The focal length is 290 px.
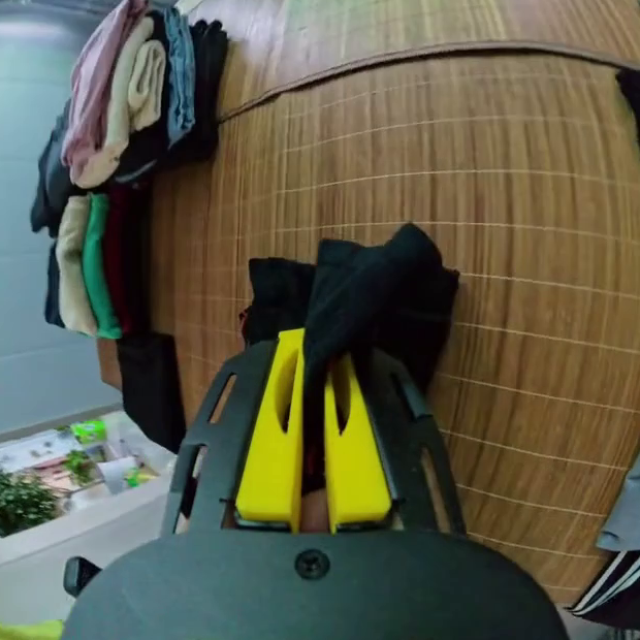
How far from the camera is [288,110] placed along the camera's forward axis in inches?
13.82

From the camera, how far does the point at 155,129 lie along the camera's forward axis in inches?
14.72

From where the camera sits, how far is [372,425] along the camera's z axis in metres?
0.076

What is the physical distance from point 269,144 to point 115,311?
0.503m

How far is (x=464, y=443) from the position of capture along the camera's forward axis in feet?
0.845

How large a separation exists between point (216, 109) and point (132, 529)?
2372 mm

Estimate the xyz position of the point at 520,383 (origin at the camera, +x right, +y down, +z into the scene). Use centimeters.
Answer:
(18.9, 5.6, 22.6)

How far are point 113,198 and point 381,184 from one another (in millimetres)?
594

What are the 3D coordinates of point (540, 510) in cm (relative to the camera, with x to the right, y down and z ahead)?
(23.4, 19.4, 20.4)

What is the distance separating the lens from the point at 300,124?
346 mm

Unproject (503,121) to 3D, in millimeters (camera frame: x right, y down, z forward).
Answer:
(178, -200, 212)

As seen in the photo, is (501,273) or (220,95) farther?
(220,95)

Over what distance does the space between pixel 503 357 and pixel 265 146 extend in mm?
413

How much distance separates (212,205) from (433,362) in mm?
430

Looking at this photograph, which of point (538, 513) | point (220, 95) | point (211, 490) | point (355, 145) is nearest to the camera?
point (211, 490)

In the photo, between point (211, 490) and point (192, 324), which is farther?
point (192, 324)

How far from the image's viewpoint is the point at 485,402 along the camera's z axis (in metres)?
0.246

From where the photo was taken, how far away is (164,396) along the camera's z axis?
54.4 cm

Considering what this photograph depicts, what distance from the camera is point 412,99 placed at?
10.24 inches

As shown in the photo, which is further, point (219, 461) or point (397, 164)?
point (397, 164)

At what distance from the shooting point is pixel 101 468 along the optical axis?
1.959m

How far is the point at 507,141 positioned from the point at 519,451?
302mm

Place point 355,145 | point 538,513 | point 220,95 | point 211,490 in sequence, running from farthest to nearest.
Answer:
point 220,95, point 355,145, point 538,513, point 211,490
